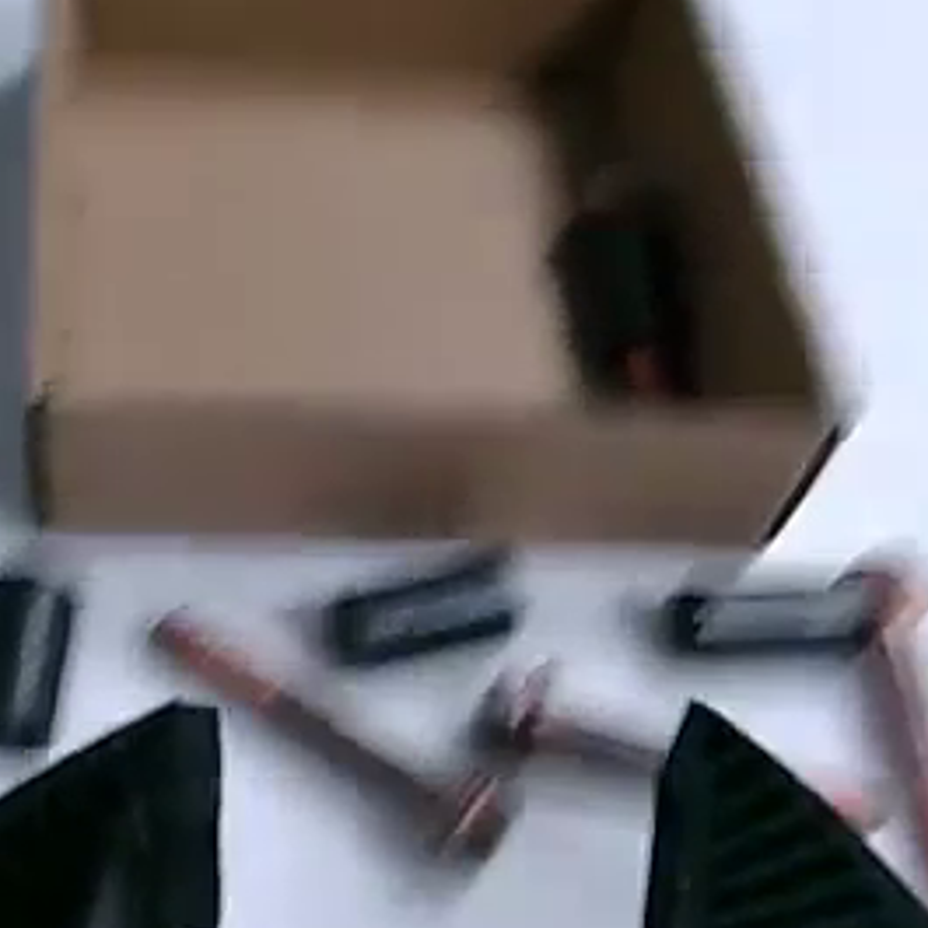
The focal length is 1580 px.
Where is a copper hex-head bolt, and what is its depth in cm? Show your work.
Position in the image: (460, 821)
Edge pixels: (179, 667), (504, 831)
Size in the image = √((504 - 179)² + (831 - 667)²) = 364 px
Physical size ≈ 6.8 cm
Distance from the camera = focal length × physical size / size in the image = 1580 × 6.8 / 364 = 29.5 cm
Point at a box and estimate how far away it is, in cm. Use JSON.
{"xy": [306, 201], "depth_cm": 39.1}
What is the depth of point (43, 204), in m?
0.318
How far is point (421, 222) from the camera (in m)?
0.392
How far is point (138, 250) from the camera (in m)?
0.375
